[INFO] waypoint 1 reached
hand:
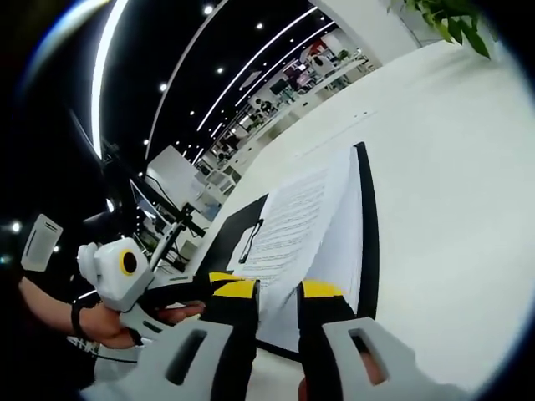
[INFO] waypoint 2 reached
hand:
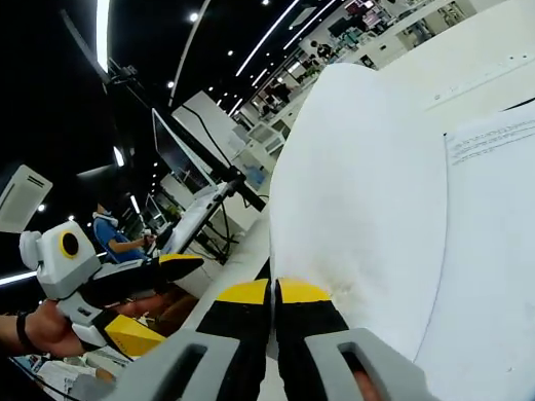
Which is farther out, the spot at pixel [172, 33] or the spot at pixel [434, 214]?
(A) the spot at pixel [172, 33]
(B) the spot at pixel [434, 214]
A

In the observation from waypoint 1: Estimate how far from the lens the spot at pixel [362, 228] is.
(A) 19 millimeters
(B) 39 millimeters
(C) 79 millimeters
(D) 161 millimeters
D

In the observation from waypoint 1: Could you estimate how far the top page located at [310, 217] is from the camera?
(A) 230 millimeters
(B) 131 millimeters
A

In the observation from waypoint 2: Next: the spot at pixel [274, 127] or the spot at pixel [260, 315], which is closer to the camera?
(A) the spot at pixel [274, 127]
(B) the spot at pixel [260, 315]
B

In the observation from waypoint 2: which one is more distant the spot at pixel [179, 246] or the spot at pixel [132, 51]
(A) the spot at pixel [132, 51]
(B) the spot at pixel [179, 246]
A

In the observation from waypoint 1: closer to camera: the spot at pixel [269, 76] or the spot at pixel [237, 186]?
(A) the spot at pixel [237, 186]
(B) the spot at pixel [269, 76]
A

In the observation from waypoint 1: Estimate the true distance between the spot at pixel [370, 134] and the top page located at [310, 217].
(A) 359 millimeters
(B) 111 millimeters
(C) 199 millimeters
C

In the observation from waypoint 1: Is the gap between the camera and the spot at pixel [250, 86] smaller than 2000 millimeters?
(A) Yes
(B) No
B

